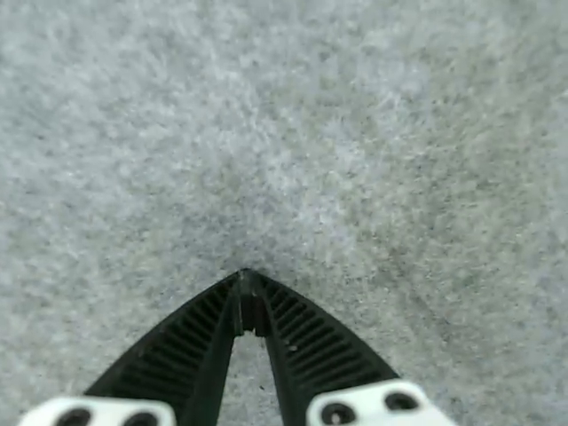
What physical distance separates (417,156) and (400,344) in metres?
0.06

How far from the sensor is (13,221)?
0.363ft

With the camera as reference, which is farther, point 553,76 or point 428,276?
point 428,276

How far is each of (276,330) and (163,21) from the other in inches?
2.99

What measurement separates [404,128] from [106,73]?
73 millimetres

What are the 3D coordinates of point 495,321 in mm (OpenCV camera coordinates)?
(68, 35, 127)

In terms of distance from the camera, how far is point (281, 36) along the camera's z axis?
9.4 centimetres

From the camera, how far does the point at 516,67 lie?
0.320 ft

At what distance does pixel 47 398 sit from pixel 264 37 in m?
0.13

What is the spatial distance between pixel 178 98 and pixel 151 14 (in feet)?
0.06

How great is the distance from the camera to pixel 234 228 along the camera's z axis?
0.11 metres

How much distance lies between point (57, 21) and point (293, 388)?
0.10 meters

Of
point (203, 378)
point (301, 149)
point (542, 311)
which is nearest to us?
point (203, 378)

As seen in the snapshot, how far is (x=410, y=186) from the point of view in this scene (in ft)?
0.36

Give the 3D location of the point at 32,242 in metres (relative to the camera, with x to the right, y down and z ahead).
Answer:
(-0.068, 0.009, 0.113)

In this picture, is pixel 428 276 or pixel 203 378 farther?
pixel 428 276

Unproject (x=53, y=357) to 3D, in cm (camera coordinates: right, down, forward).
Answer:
(-7.0, 4.7, 12.9)

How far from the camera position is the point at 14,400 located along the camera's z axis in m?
0.14

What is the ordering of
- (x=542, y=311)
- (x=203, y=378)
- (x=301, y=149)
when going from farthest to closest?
(x=542, y=311), (x=301, y=149), (x=203, y=378)

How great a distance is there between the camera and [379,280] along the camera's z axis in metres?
0.12

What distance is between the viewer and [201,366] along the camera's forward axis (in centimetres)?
8.7

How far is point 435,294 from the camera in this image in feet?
0.40

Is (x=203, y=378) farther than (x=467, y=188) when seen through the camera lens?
No
